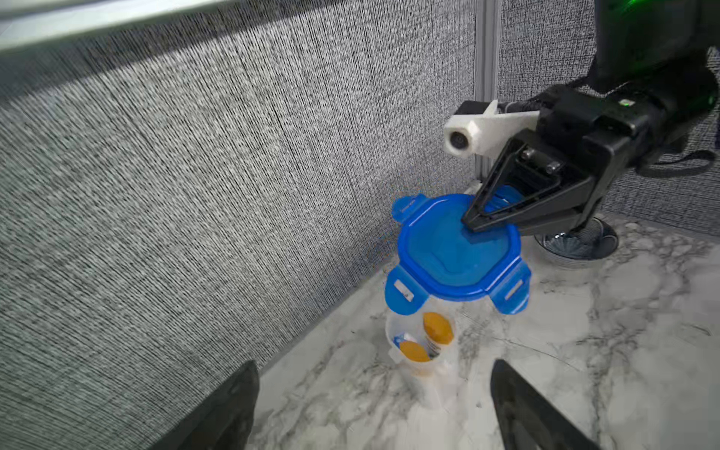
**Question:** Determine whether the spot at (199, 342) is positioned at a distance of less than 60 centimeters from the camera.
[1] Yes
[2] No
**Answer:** [1] Yes

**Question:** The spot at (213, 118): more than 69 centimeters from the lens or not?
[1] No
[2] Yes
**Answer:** [1] No

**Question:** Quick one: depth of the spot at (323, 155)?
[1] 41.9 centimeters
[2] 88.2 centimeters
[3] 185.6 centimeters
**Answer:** [1] 41.9 centimeters

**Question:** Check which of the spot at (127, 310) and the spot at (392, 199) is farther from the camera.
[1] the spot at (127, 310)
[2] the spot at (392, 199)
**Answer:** [2] the spot at (392, 199)

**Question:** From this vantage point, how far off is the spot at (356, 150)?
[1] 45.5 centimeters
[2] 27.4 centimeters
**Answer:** [1] 45.5 centimeters

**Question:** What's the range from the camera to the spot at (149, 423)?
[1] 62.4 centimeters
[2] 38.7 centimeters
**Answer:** [2] 38.7 centimeters

